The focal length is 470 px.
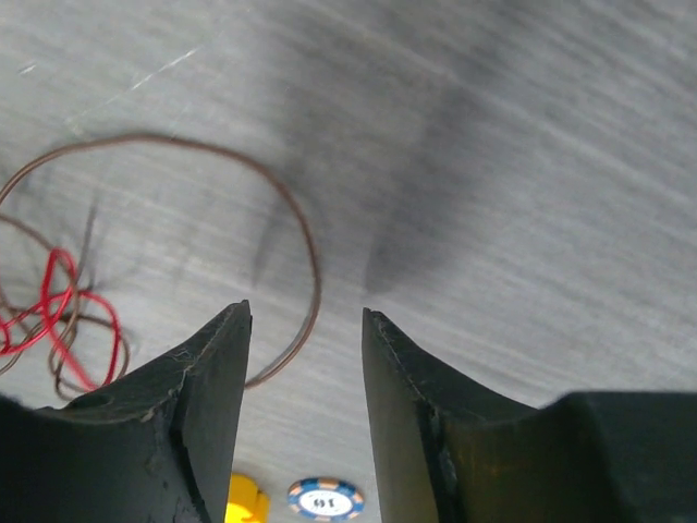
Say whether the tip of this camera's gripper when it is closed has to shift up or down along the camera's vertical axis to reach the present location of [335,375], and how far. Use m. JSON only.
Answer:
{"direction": "down", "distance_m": 0.028}

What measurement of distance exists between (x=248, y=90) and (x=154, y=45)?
25 mm

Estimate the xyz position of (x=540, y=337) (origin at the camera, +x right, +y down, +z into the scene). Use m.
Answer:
(0.067, 0.027, 0.171)

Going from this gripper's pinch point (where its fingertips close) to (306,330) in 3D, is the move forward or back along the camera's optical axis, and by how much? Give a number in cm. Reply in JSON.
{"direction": "forward", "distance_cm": 2.2}

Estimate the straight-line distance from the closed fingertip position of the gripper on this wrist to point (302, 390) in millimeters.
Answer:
58

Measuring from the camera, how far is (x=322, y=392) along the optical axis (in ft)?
0.64

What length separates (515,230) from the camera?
0.472ft

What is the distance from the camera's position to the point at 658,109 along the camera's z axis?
12.1 centimetres

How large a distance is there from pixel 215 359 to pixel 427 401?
0.05m

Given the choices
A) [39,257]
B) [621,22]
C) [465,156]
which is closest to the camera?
[621,22]

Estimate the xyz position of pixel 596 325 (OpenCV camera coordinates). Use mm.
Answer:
(84, 22, 166)

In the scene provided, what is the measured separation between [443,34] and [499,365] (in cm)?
12.0

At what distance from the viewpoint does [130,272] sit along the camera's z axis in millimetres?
158

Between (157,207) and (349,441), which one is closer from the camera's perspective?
(157,207)

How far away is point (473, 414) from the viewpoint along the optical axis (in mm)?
69

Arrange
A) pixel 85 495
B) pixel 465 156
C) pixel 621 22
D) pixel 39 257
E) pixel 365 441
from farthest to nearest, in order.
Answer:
1. pixel 365 441
2. pixel 39 257
3. pixel 465 156
4. pixel 621 22
5. pixel 85 495

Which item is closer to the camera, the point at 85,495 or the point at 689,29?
the point at 85,495

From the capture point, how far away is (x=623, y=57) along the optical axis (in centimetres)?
11.4

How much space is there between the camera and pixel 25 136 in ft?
0.42

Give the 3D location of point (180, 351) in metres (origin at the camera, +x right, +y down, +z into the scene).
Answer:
(-0.037, 0.020, 0.101)

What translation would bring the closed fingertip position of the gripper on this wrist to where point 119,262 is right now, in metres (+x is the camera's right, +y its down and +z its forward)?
(-0.064, -0.017, 0.007)

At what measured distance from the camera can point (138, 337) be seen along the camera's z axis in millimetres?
178

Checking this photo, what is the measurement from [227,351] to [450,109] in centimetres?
8.2

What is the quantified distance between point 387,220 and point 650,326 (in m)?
0.10

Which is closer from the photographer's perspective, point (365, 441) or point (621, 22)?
point (621, 22)

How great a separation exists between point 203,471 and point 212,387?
0.054 ft

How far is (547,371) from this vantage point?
18.1 cm
